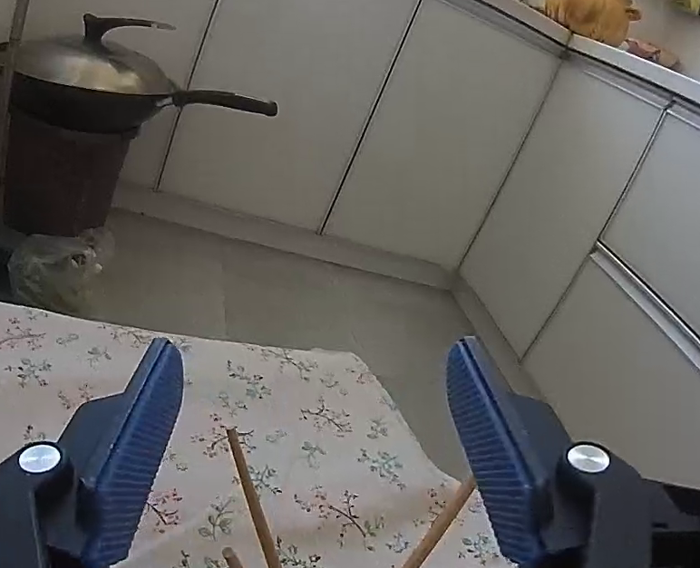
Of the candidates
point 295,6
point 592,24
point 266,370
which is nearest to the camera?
point 266,370

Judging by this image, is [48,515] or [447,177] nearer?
[48,515]

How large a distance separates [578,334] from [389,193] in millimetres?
563

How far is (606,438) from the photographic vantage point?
0.942 m

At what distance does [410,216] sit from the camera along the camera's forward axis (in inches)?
54.81

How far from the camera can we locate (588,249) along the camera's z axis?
3.551 ft

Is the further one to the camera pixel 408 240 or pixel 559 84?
pixel 408 240

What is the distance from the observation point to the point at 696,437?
75.7 centimetres

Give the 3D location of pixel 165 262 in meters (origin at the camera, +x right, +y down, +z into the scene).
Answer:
(-0.395, -0.042, 1.159)

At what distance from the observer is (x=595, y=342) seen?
3.338 feet

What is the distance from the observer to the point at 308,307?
1246 mm

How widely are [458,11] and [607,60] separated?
35.1 cm

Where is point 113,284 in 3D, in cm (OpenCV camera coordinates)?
(-45.5, 0.8, 101.8)

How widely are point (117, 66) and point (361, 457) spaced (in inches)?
28.16

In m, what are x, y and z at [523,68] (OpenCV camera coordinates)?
(0.422, -0.503, 1.220)

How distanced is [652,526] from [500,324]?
4.200 feet

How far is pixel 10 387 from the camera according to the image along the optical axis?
40.6 centimetres

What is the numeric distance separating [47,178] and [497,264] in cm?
103.1

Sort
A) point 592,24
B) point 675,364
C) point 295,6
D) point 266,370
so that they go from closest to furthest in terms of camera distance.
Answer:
point 266,370, point 675,364, point 295,6, point 592,24

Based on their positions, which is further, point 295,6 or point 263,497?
point 295,6

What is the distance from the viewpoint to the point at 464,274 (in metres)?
1.490

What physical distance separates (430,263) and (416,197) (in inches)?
8.27

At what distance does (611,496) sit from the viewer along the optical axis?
0.072 metres
